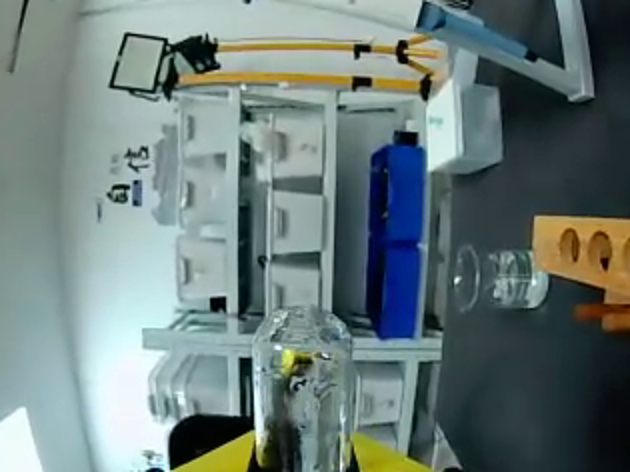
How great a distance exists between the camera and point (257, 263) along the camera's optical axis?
2256 mm

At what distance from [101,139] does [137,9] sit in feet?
2.968

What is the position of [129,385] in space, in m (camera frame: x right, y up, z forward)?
(-1.220, -0.949, 2.442)

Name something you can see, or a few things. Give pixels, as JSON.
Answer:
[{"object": "beaker", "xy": [499, 283]}]

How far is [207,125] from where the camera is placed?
1806mm

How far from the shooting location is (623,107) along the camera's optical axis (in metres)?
0.247

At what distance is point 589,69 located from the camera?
283mm

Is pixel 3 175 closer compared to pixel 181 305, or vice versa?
pixel 3 175

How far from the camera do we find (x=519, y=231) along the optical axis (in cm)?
44.1

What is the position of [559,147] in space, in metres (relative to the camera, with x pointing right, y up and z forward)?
(0.232, 0.091, 0.350)

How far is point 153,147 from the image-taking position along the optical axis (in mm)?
2354

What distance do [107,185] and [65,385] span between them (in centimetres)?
137.7

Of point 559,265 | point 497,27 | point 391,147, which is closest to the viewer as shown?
point 559,265

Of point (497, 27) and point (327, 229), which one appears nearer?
point (497, 27)

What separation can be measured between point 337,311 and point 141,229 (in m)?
1.262

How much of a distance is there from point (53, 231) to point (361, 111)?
201.9cm

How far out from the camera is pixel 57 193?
2358mm

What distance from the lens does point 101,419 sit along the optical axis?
8.102 feet
